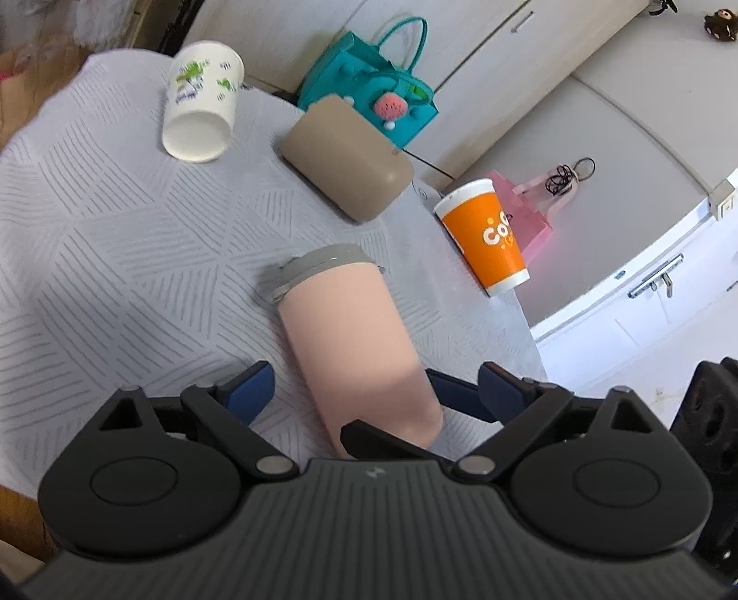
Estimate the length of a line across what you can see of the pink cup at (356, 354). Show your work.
Physical span ≈ 5.9 cm
Edge pixels: (303, 378), (407, 332)
Apparent span = √((407 - 303)² + (378 - 332)²) = 114 px
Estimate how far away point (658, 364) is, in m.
1.13
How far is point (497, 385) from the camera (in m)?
0.13
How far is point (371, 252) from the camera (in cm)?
30.1
